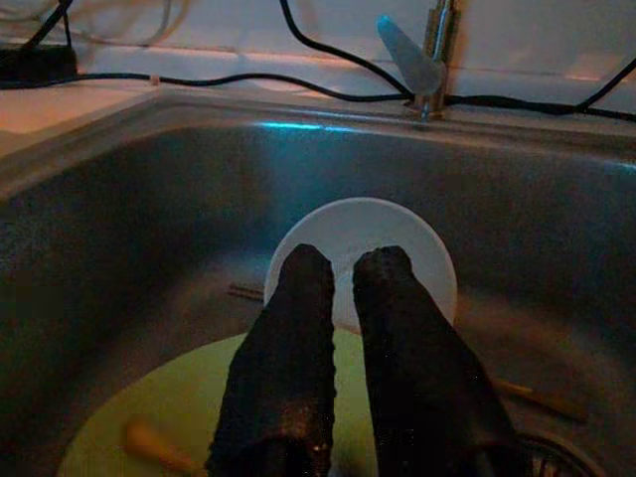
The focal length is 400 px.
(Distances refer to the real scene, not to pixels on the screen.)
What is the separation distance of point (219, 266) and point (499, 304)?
0.290 metres

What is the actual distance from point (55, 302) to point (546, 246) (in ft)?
1.306

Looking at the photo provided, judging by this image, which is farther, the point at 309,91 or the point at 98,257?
the point at 309,91

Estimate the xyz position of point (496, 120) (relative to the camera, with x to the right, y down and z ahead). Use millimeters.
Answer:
(172, -109, 377)

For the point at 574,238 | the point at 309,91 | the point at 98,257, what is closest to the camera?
the point at 98,257

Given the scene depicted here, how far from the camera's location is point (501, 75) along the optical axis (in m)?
0.396

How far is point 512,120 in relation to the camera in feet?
1.243

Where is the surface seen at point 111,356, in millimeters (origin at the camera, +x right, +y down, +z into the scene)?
(-163, 97, 309)

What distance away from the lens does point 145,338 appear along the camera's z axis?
339 millimetres

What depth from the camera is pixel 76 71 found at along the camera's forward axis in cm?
46.2

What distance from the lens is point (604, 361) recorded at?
13.43 inches

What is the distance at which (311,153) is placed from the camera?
1.243ft

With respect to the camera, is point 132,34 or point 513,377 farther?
point 132,34

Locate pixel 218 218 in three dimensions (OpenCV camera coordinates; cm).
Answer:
(-10.0, -1.6, 39.5)

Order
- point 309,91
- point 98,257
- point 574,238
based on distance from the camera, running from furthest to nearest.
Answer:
point 309,91 > point 574,238 > point 98,257

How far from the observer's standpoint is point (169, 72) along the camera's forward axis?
0.453 meters

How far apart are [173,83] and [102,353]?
11.96 inches

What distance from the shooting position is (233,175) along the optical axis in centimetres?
38.3

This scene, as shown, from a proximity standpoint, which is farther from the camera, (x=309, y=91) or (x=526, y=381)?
(x=309, y=91)

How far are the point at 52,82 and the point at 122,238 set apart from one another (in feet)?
0.818

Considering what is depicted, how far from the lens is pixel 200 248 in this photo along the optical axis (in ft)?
1.302

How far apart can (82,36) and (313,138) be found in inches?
12.53

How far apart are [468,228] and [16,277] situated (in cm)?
35.4
